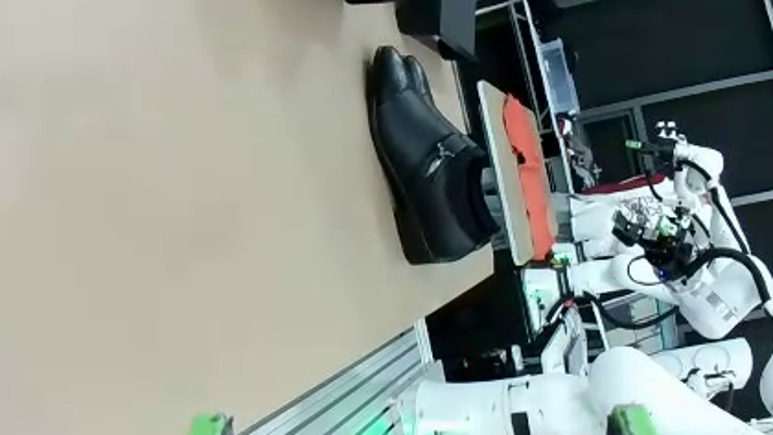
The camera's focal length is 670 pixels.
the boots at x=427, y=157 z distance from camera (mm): 762
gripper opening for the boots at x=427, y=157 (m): 0.11
